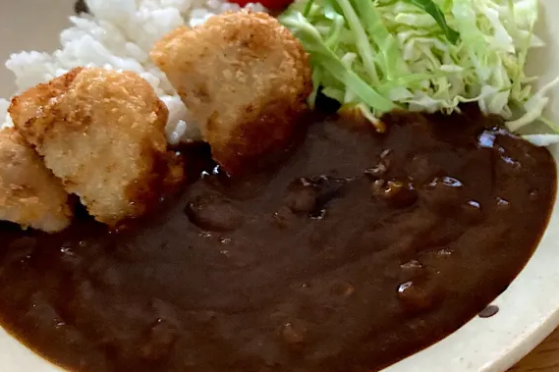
### Report the depth value at the white steamed rice at pixel 127,33.
351 mm

### Report the depth value at the fried cutlet piece at pixel 238,83.
314 mm

### Report the depth value at the shredded cabbage at pixel 416,21.
342 mm

